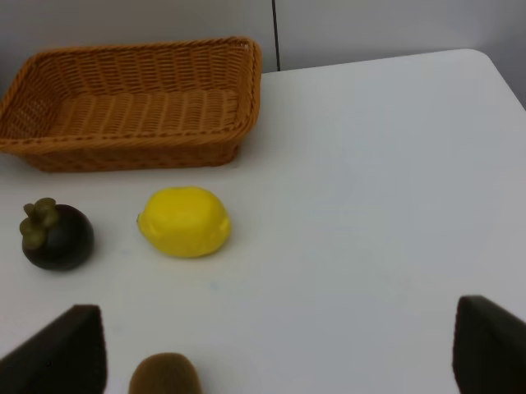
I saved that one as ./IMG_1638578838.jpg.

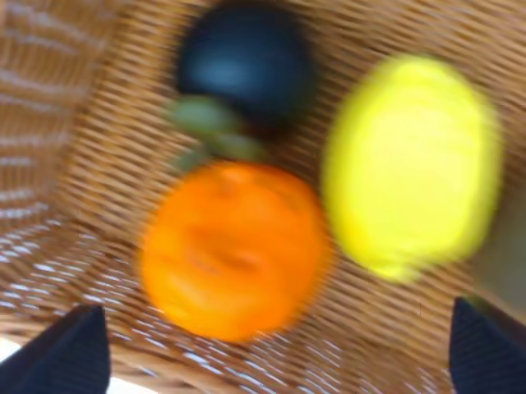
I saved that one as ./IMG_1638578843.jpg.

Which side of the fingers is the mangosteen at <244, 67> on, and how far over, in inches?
0.4 in to the left
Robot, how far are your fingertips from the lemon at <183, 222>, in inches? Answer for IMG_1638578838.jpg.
12.8 in
